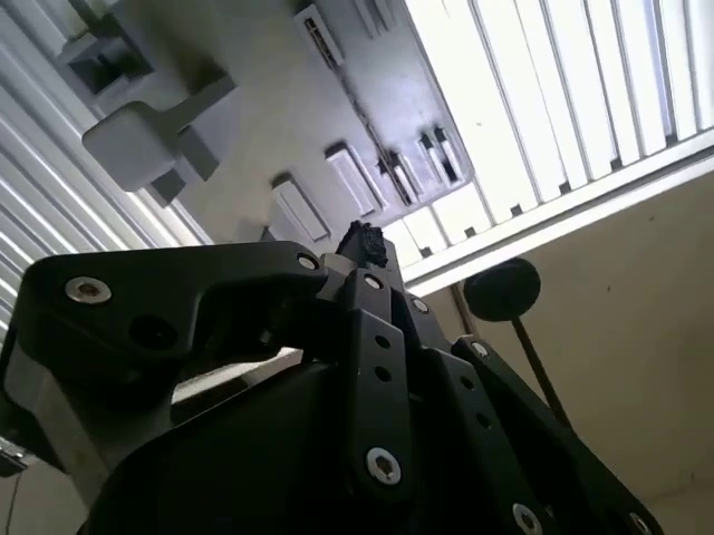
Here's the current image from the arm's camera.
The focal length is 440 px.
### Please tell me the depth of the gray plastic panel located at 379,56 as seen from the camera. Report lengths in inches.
11.2

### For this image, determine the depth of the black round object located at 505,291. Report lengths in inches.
52.3

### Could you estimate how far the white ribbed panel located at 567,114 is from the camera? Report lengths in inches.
12.3

